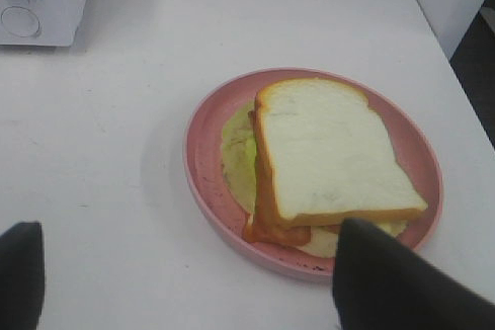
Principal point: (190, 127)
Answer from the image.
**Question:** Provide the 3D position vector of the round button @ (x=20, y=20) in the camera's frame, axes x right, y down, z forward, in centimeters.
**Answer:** (-16.3, -10.0, 49.0)

